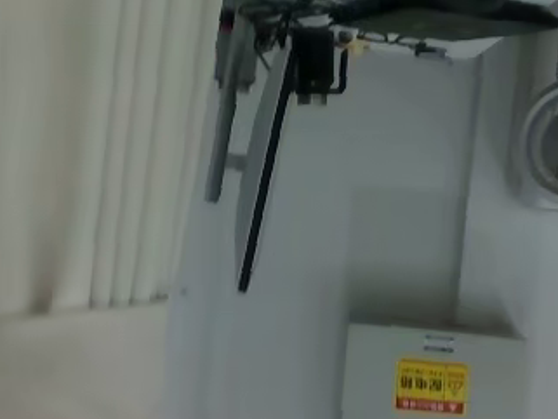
the spot at 466,138 z-depth	8.7 feet
camera depth of the spot at 341,33	6.7 feet
range to the spot at 487,160	8.7 feet
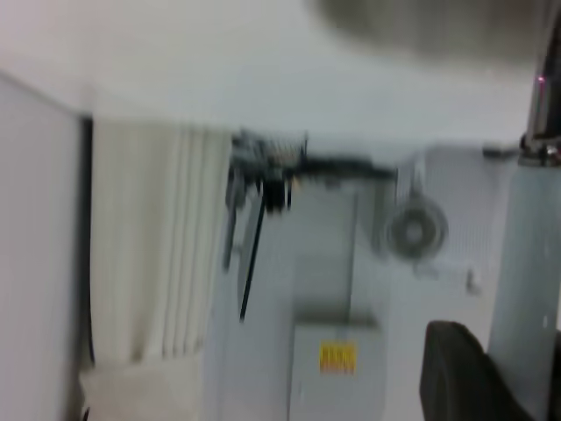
the spot at 341,105 z-depth	1.8 feet
camera depth of the spot at 215,401	8.8 feet
range to the spot at 95,306	2.4 feet
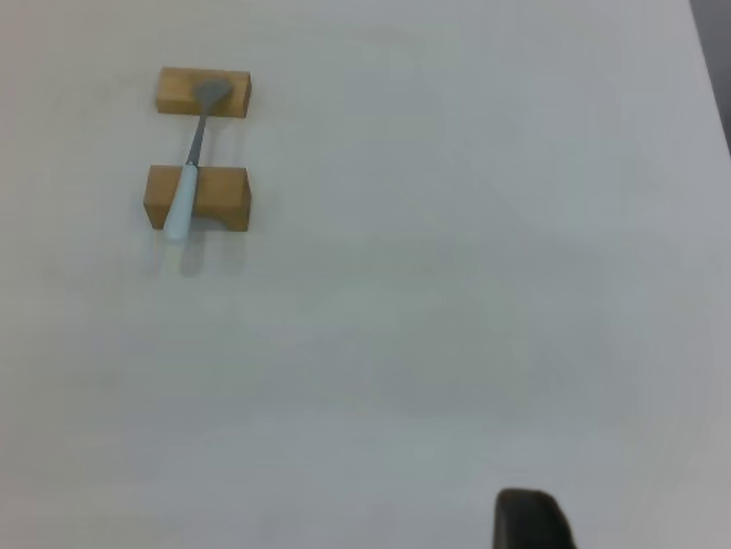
the spot at 70,154 z-depth	1.9 feet
camera depth of the spot at 264,144	1.9 feet
range to the spot at 314,309	1.7 feet
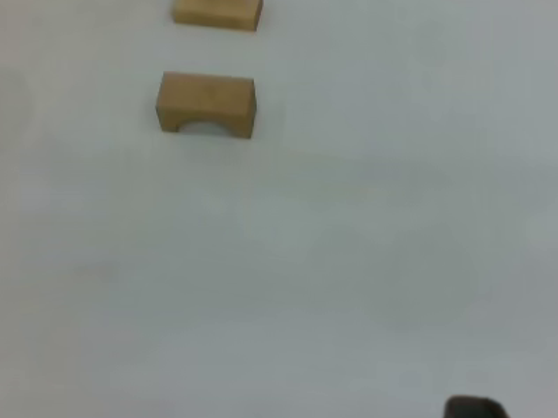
the spot at 529,266 z-depth	1.7 feet
camera depth of the spot at 239,208	1.8 feet
range to the spot at 472,273	1.7 feet
